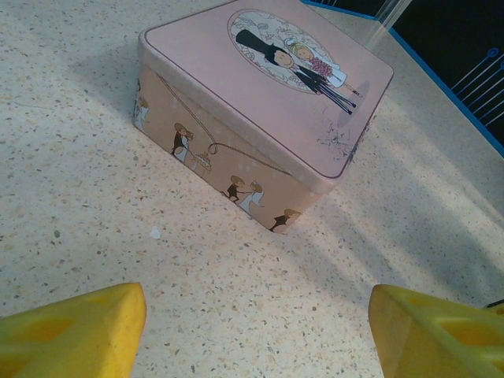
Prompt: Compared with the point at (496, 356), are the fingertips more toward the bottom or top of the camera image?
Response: top

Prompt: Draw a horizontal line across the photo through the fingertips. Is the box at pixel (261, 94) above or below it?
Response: above

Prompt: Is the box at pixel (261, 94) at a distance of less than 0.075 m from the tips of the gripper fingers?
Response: no

